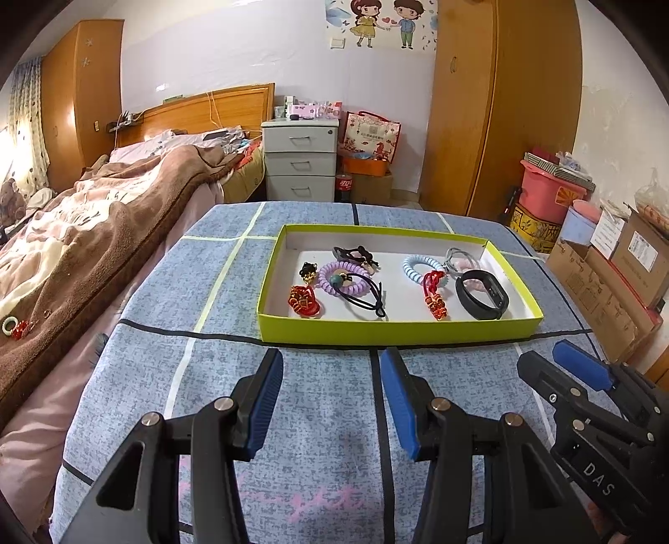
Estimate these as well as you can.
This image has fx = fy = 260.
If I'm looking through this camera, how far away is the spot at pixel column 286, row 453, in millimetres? 141 millimetres
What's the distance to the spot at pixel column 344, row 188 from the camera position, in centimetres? 148.8 centimetres
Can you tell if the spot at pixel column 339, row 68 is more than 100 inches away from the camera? no
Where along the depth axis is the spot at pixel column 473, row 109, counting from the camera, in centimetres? 79.8 centimetres
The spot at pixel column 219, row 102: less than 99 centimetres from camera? no
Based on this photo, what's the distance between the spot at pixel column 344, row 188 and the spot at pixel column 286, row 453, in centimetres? 152.8 centimetres
